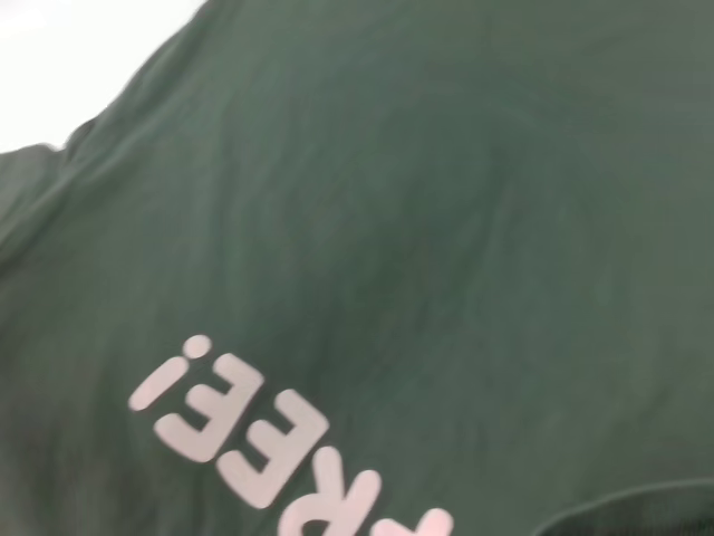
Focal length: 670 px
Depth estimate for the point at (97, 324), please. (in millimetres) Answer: It's about 388 mm away.
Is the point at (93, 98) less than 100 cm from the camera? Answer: Yes.
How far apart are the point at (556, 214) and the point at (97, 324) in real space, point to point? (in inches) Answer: Roughly 10.5 in in a straight line.
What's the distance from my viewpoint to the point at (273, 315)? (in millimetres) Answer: That's 371 mm.
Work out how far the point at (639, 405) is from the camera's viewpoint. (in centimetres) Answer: I'd estimate 31.6 cm.
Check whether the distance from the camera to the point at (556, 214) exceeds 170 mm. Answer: Yes.
